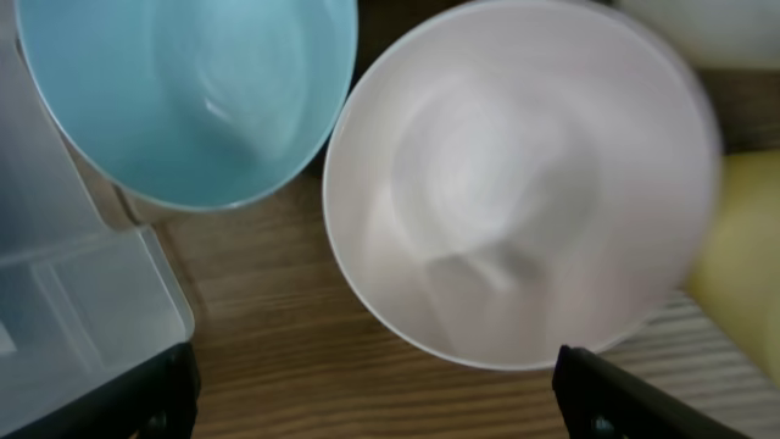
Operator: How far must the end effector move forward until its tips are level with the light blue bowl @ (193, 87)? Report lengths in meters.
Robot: 0.12 m.
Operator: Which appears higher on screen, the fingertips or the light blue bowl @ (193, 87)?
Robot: The light blue bowl @ (193, 87).
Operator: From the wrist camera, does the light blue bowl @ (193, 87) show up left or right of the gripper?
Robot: Left.
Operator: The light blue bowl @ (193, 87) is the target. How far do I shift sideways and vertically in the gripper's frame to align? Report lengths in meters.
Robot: Left by 0.09 m, up by 0.05 m.
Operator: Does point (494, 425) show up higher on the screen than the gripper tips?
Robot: No.
